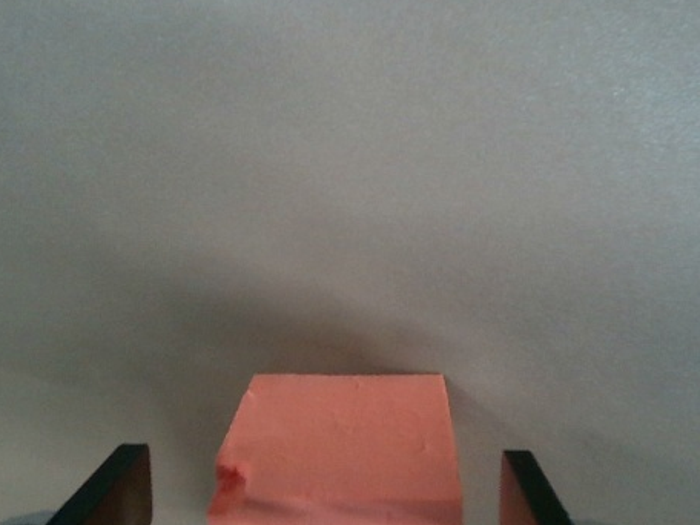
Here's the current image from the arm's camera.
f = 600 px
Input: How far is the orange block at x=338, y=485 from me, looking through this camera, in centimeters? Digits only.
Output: 14.1
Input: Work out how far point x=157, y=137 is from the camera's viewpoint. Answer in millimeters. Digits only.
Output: 173
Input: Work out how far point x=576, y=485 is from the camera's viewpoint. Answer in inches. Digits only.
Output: 7.8
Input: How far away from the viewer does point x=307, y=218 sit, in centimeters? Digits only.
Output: 17.7
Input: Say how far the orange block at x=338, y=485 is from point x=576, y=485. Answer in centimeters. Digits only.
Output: 10.0
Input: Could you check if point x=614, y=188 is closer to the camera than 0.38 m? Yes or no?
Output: Yes.
